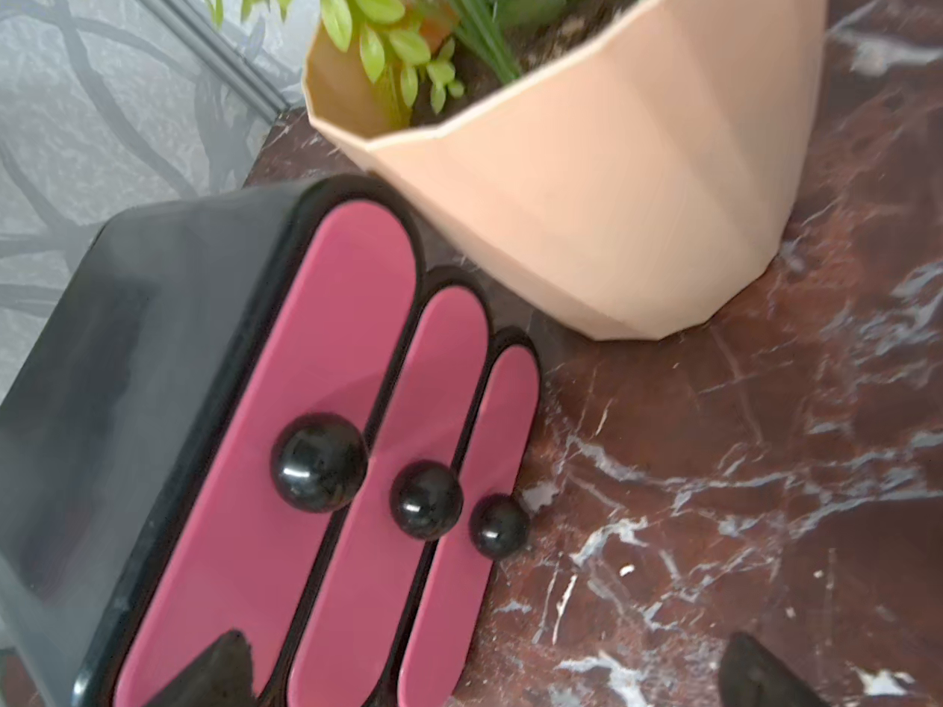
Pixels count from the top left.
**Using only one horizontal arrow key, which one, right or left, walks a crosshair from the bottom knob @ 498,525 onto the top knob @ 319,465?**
left

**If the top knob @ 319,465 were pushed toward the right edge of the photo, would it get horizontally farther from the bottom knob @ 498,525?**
no

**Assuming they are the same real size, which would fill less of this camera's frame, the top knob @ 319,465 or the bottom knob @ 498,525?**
the bottom knob

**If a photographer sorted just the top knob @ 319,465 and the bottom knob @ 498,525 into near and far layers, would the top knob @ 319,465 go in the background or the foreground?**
the foreground

